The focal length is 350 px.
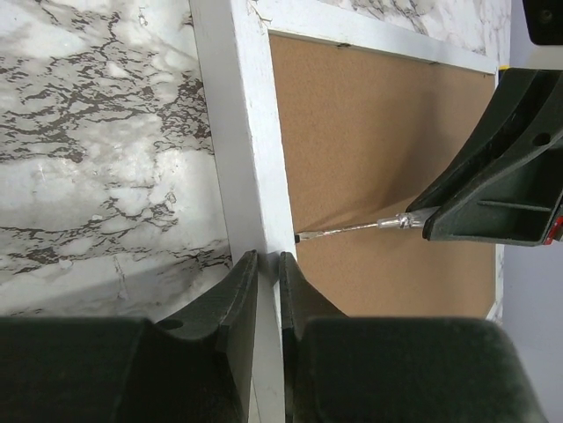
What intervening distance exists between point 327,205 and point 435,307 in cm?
19.7

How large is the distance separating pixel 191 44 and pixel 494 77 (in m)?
0.44

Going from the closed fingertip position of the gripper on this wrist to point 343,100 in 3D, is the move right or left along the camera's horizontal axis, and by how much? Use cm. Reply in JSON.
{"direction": "right", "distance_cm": 4.0}

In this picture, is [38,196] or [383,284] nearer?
[38,196]

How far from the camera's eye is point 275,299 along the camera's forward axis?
0.15 metres

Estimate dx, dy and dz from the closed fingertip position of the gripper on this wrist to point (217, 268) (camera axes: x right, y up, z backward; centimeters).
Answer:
(-2.4, -0.5, -0.8)

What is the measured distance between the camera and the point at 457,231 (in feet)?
0.65

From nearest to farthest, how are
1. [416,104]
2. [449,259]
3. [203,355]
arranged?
1. [203,355]
2. [416,104]
3. [449,259]

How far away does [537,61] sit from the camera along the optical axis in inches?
8.74

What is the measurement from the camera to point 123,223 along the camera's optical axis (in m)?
0.12

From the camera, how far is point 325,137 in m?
0.18

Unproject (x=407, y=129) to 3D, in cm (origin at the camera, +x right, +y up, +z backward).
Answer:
(9.3, 6.5, -25.8)

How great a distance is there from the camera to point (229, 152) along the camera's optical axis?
0.478 feet

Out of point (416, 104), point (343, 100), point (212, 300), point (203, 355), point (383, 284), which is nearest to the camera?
point (203, 355)

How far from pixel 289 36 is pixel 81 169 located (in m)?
0.11

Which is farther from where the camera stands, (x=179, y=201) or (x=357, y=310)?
(x=357, y=310)

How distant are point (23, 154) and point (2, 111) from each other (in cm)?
1.3

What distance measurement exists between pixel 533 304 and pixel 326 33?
2.328ft

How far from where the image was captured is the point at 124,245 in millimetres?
126

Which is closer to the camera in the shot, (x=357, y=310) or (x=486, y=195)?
(x=486, y=195)

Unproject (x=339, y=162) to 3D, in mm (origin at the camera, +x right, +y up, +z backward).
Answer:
(32, 30, -196)

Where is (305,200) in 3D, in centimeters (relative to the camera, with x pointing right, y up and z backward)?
(1.1, 0.8, -17.5)

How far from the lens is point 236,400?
84mm

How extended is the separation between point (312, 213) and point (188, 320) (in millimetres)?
111

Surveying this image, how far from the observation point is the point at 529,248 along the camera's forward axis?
0.64m

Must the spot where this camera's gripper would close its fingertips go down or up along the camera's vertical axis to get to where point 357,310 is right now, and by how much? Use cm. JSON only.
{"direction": "down", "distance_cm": 4.1}

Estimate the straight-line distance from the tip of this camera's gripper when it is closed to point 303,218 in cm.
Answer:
3.5
